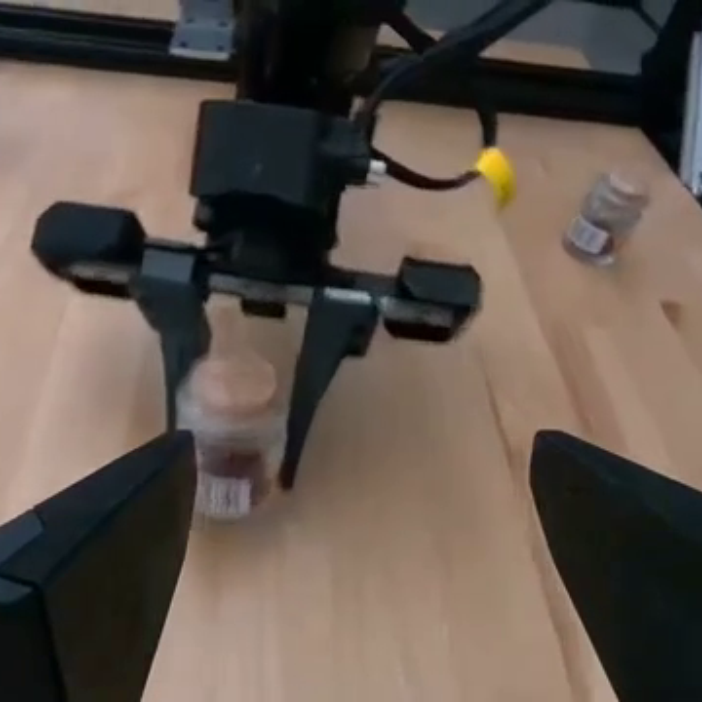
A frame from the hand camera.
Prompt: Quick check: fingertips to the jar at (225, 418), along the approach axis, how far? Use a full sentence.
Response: Measured along the approach axis, the fingertips are short of the jar at (225, 418) by 9.6 centimeters.

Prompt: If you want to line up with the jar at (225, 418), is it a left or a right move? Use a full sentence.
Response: For alignment with the jar at (225, 418), the direction of travel is left.

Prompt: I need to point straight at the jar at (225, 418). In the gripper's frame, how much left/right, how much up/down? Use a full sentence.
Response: The sideways and vertical offset from the gripper's axis to the jar at (225, 418) is 3.7 centimeters left and 3.6 centimeters down.

